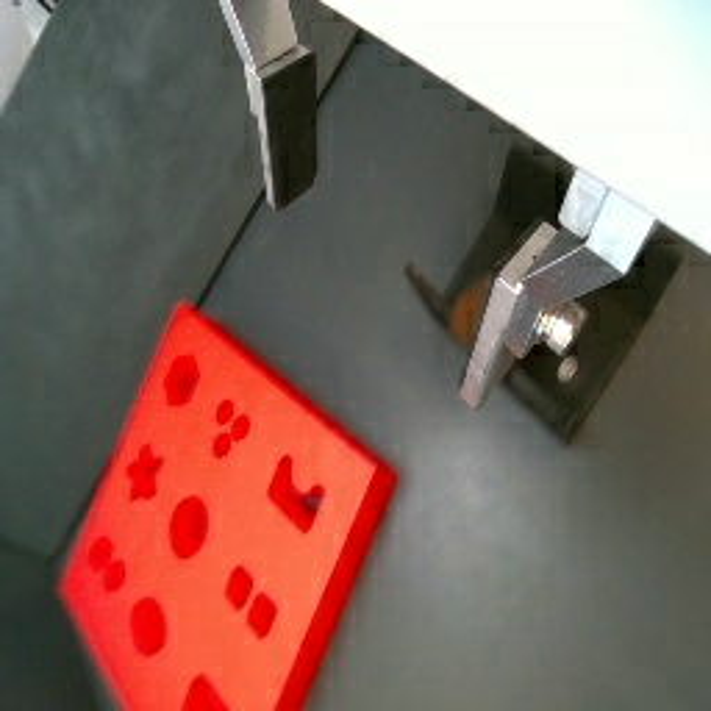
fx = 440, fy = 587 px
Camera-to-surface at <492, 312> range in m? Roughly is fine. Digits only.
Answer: 0.11
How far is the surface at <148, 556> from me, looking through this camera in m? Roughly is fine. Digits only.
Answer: 0.36
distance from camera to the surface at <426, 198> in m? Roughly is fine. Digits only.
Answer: 0.37
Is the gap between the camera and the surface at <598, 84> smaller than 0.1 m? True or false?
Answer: True.
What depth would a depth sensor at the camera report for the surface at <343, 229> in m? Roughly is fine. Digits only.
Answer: 0.40
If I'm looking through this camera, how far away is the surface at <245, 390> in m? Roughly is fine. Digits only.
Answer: 0.35
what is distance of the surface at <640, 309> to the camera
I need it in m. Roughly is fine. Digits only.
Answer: 0.28
